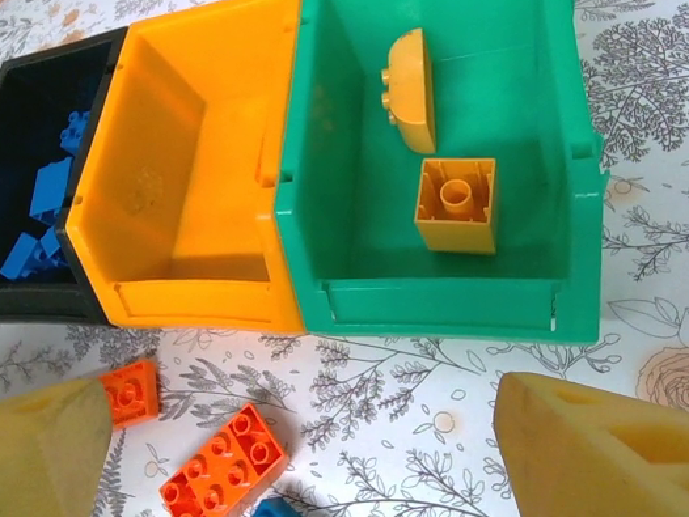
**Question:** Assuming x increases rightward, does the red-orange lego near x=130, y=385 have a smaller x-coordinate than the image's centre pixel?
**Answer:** Yes.

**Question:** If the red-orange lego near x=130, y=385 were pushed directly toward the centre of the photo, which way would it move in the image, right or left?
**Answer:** Right.

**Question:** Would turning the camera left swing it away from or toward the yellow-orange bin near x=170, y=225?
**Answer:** Toward.

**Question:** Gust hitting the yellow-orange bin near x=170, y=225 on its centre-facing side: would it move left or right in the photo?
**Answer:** Left.

